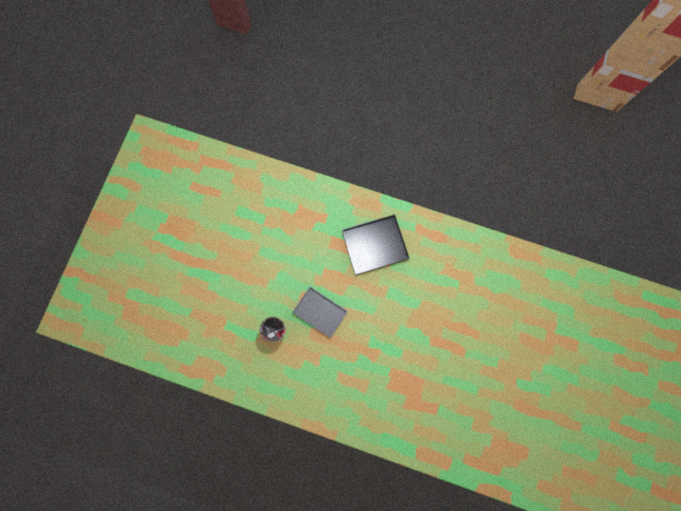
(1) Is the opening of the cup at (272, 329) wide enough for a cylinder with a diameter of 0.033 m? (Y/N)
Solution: Y
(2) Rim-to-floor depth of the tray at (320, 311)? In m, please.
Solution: 0.011 m
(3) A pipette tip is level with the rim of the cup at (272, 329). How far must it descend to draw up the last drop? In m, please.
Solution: 0.055 m
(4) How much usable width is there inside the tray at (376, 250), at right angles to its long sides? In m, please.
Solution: 0.112 m
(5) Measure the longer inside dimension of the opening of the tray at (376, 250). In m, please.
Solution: 0.133 m
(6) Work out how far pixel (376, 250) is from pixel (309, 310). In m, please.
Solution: 0.222 m
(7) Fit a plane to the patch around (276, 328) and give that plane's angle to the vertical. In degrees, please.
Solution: 89 deg
